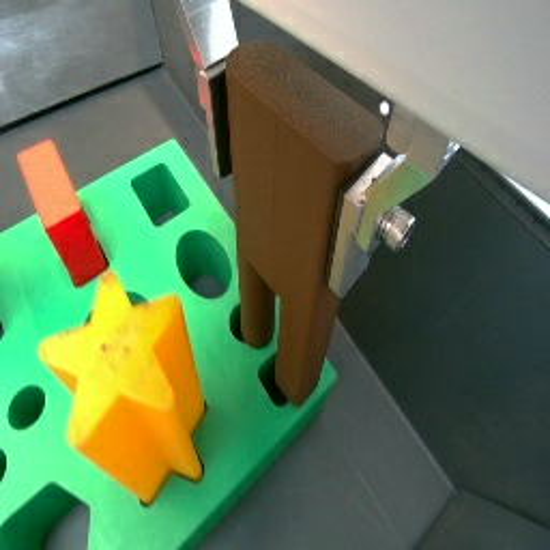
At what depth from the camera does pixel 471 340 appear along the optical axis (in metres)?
0.221

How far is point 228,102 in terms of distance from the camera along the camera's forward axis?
5.16 inches

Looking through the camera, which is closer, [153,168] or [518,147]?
[518,147]

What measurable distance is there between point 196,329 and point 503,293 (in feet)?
0.653

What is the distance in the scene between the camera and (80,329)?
5.10 inches

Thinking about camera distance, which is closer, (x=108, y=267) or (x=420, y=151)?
(x=420, y=151)

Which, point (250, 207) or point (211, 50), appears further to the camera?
point (250, 207)

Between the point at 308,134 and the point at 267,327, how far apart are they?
0.133m

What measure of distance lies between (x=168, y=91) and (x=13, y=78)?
173mm

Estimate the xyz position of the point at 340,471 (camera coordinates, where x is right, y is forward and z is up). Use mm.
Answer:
(55, 256, -113)

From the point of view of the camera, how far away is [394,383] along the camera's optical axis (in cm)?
27.8

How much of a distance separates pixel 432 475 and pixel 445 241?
139mm

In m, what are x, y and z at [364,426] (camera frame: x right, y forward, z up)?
(0.077, 0.271, -0.092)

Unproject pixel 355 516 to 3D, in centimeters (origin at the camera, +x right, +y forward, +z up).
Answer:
(6.3, 24.3, -13.2)

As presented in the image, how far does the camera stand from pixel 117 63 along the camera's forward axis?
0.432 metres

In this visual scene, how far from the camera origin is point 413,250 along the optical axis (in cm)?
23.9

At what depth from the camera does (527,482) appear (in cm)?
21.2

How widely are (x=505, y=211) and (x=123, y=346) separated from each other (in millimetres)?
206

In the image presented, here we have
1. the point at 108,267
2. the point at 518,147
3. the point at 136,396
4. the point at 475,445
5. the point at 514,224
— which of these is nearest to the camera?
the point at 518,147

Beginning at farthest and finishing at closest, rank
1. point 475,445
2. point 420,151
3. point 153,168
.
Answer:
point 153,168
point 475,445
point 420,151

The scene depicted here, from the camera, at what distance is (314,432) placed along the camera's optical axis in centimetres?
26.7

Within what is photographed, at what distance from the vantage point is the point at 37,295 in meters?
0.246

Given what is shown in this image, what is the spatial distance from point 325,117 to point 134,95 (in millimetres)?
398
